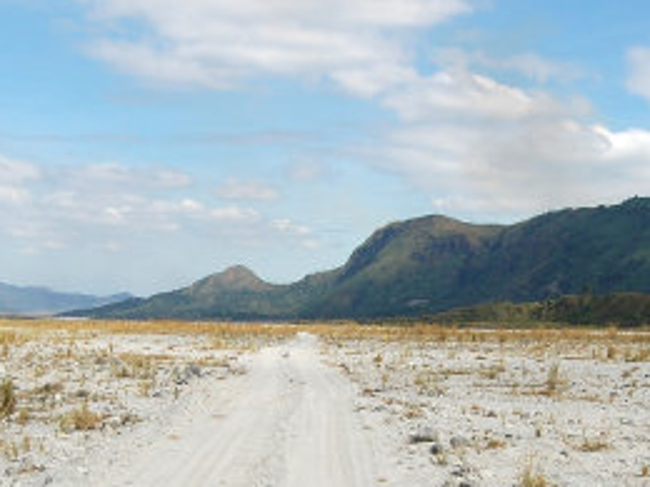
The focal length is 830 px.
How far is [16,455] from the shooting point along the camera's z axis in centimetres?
1494

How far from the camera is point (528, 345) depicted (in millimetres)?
52700

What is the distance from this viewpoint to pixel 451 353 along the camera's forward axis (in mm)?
46465

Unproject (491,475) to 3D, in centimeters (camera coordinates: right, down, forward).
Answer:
(291, 410, 1420)

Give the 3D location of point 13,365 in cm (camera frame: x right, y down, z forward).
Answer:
(-1316, 522, 3416)

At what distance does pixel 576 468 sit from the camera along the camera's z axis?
15.1 metres

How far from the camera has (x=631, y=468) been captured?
49.3ft

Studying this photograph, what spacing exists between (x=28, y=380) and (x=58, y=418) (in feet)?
30.4

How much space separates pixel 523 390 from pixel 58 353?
985 inches

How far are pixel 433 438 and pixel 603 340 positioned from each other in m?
41.0

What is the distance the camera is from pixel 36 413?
2060cm

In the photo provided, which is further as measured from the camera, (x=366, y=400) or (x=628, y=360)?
(x=628, y=360)

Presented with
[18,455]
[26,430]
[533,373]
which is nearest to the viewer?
[18,455]

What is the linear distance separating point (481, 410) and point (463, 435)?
4540mm

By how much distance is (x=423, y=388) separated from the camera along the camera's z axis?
28.8 metres

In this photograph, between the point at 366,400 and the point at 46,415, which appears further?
the point at 366,400

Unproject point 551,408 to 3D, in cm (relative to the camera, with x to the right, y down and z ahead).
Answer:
(645, 476, 2342)

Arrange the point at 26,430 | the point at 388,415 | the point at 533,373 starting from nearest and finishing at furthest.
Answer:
the point at 26,430, the point at 388,415, the point at 533,373

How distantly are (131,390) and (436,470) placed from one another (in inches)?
564

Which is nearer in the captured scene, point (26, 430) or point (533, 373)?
point (26, 430)

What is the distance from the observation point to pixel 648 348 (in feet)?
148

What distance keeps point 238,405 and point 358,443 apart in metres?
6.39

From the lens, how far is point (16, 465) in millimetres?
14425
